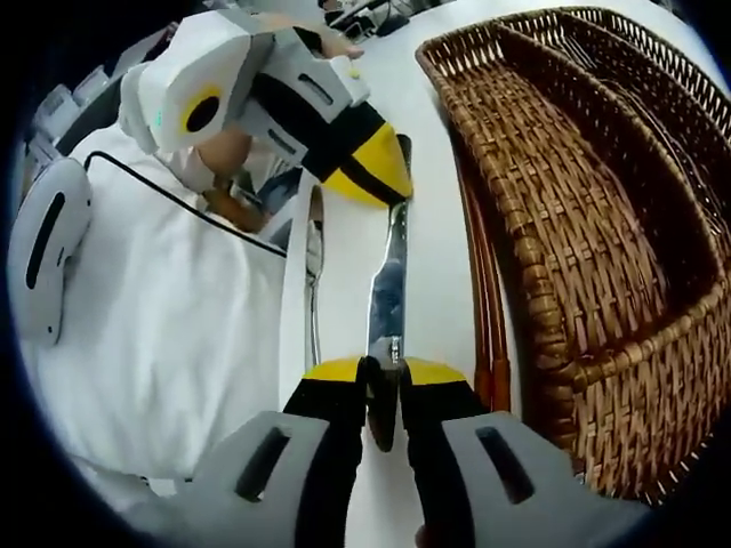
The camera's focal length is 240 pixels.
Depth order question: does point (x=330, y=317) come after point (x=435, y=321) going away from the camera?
yep
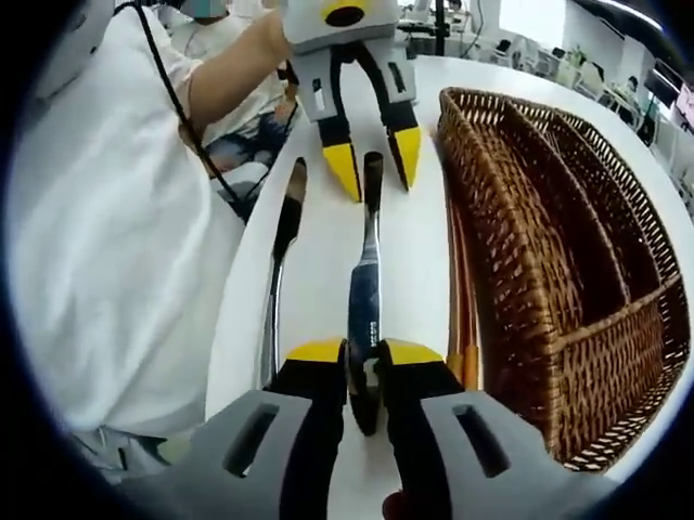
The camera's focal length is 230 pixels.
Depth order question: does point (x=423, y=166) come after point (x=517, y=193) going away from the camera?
yep
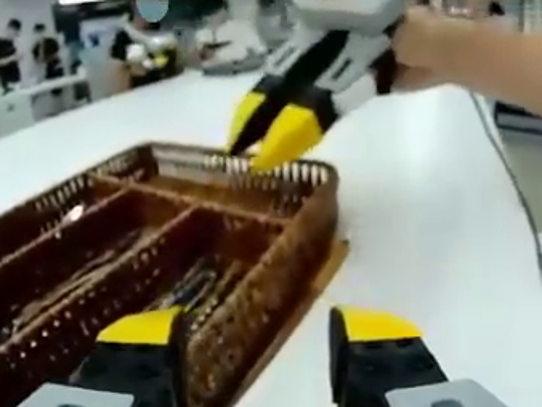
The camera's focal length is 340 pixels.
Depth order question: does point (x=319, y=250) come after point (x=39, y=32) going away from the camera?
nope
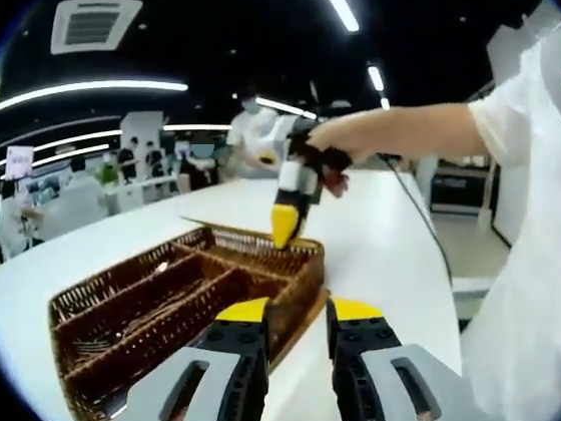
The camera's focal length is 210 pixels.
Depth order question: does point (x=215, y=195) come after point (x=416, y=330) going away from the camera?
yep
